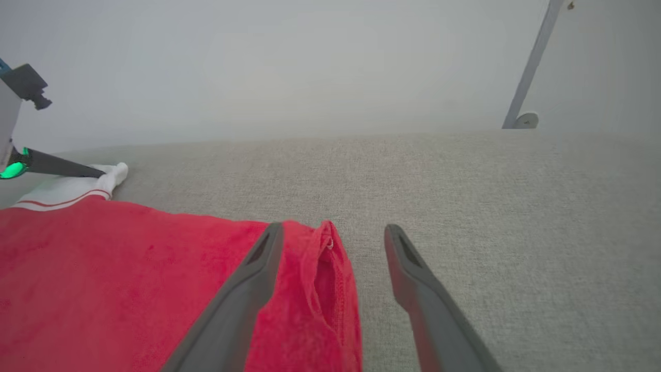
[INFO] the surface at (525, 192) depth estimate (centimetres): 22.0
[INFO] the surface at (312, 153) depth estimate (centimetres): 30.0
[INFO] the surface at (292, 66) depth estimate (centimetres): 41.2
